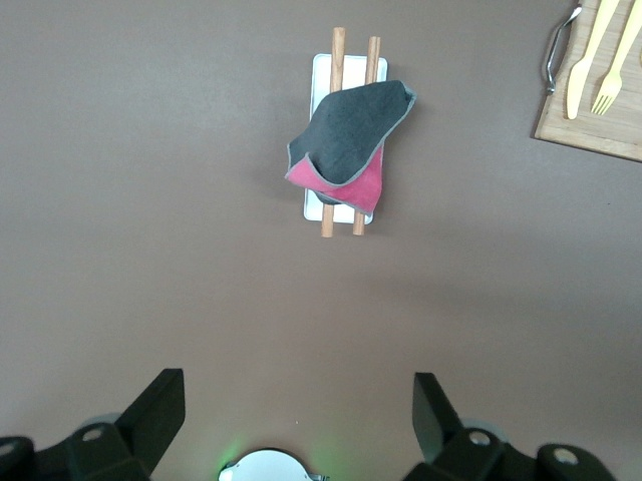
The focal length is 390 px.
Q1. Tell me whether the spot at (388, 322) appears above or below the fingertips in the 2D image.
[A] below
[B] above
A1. B

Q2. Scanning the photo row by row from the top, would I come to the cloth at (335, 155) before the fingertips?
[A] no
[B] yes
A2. B

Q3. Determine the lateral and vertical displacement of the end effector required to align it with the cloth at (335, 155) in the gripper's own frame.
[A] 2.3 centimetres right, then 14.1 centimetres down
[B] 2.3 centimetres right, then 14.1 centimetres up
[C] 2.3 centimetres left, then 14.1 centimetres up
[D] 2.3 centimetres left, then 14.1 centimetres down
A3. B

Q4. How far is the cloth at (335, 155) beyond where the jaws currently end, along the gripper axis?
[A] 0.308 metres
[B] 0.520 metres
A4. A

